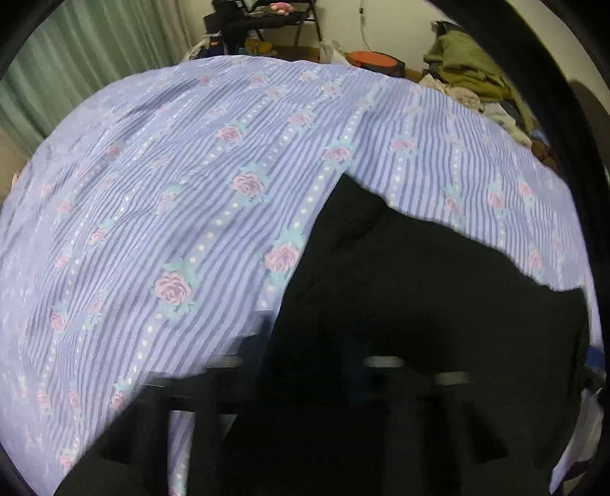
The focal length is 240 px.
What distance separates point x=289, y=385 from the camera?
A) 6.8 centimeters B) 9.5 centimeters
B) 9.5 centimeters
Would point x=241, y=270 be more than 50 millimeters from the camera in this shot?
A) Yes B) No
A) Yes
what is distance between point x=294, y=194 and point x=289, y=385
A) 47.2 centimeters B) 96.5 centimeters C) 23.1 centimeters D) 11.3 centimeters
D) 11.3 centimeters
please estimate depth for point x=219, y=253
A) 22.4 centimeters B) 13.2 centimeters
B) 13.2 centimeters
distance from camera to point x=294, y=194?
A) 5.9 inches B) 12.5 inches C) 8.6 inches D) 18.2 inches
A) 5.9 inches
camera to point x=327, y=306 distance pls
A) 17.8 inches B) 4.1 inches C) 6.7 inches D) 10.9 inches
B) 4.1 inches
